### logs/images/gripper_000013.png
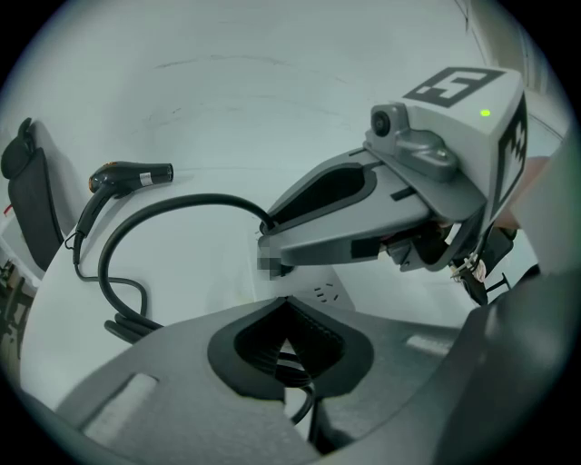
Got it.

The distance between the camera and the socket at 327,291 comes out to 0.127m.
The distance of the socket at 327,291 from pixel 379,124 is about 0.157m.
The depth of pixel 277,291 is 0.123m.
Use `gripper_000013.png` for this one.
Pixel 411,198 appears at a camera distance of 0.064m.
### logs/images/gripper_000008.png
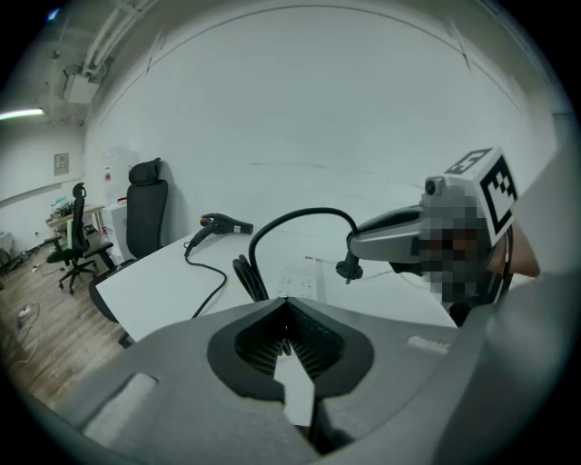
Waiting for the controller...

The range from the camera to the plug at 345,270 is 0.156m.
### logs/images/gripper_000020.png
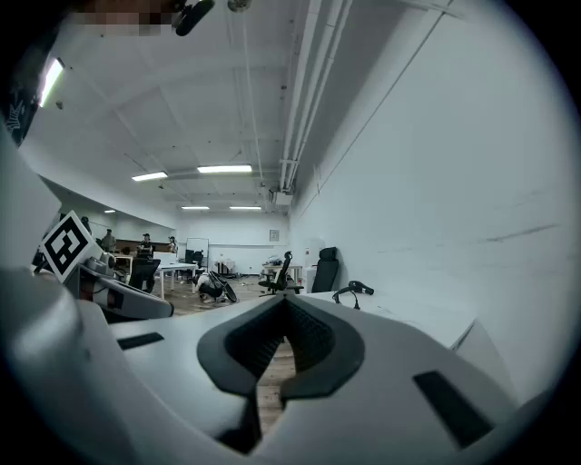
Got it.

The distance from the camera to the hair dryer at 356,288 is 0.956m.
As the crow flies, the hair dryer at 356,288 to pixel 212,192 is 5.754m.
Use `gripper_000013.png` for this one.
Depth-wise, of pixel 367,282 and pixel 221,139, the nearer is pixel 367,282.
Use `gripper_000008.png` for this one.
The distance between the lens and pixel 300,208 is 0.608m.
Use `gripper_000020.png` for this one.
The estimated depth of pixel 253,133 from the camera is 2.690m.
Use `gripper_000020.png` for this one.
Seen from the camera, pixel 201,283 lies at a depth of 2.636m.
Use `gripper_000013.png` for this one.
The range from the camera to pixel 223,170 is 0.367m.
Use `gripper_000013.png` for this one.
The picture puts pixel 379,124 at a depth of 0.082m.
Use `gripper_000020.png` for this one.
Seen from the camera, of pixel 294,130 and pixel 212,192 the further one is pixel 212,192.
